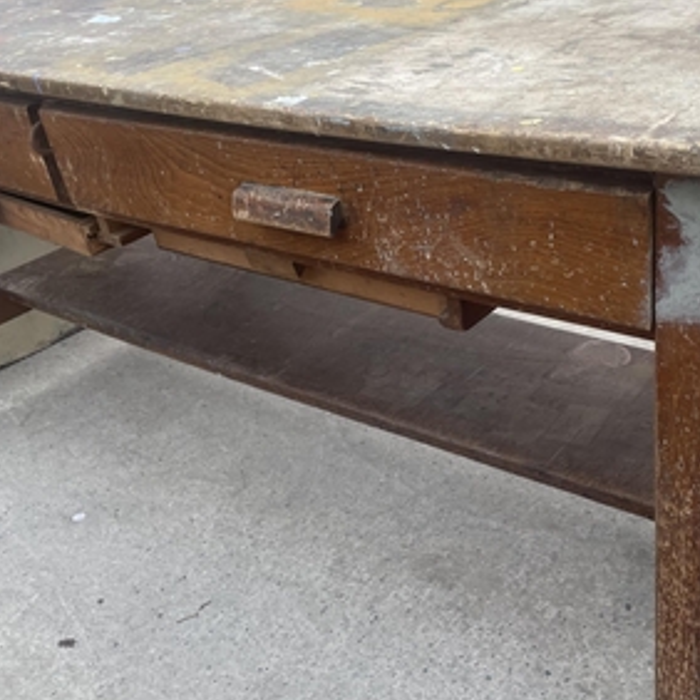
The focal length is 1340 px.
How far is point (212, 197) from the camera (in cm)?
146.6
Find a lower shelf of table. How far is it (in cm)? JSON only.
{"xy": [457, 383], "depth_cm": 193.4}
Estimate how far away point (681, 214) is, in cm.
116.2
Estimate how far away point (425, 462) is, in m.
2.372
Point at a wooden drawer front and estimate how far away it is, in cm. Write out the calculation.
Position in the image: (376, 214)
Endpoints: (53, 150), (649, 264)
Size in pixels = √((649 − 53)² + (264 − 150)²) = 607 px
Physical size ≈ 58.9 cm
Distance = focal length × physical size ÷ size in pixels = 1340 × 58.9 ÷ 607 = 130.0 cm
